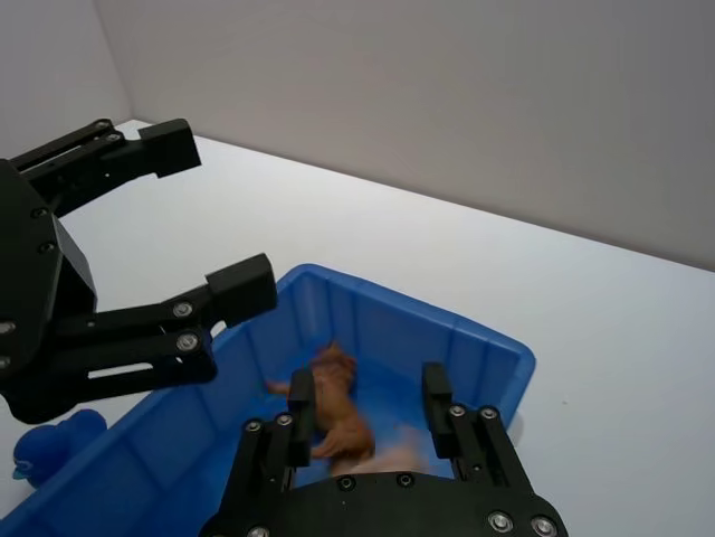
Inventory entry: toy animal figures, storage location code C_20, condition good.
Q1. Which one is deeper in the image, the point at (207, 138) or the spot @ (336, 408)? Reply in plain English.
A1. Farther: the point at (207, 138)

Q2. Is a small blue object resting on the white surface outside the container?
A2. Yes, it is.

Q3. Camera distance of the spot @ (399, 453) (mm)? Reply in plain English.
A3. That's 287 mm.

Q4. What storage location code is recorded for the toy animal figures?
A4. C_20

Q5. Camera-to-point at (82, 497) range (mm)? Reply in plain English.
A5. Roughly 219 mm.

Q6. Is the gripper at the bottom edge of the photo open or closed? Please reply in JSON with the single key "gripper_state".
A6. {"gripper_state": "open"}

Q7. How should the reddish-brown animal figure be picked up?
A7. Grasp it gently around its body.

